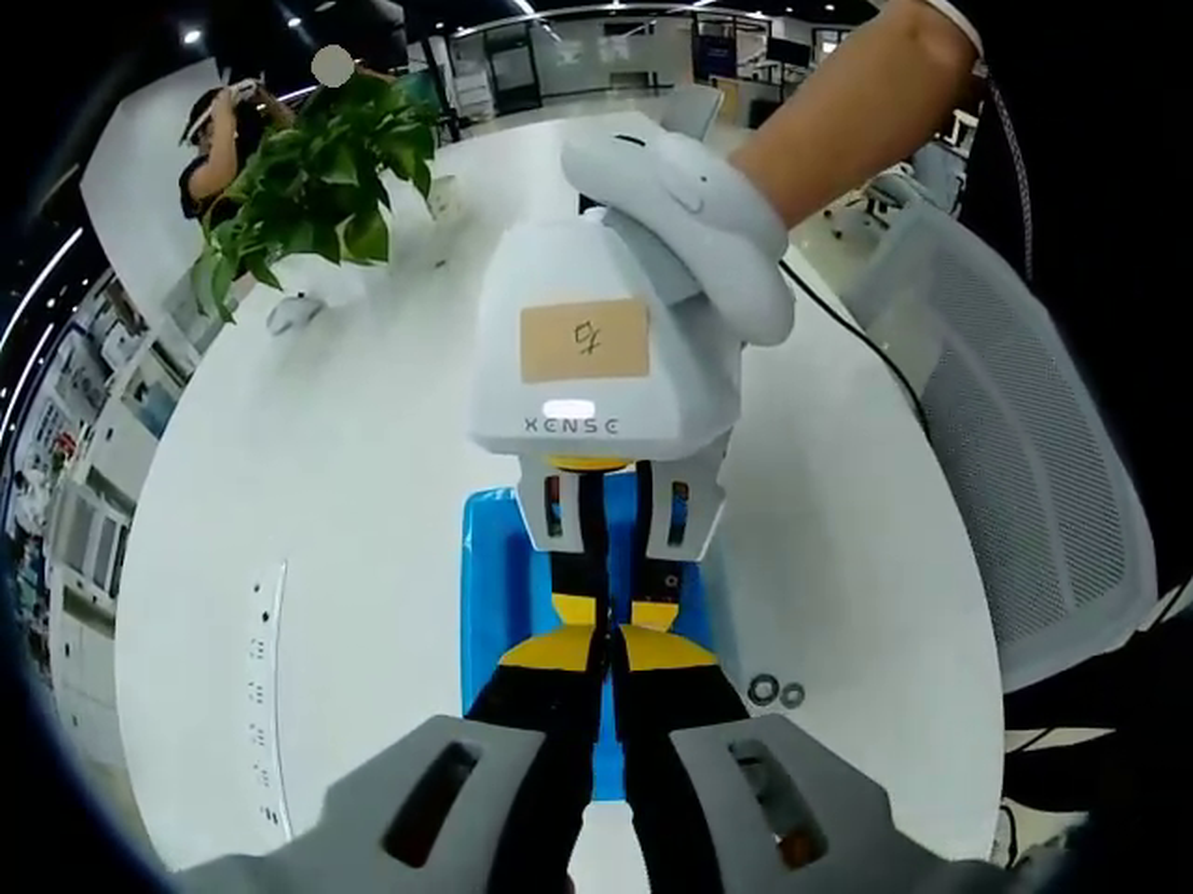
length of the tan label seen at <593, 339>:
0.025 m
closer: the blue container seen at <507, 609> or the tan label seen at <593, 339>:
the tan label
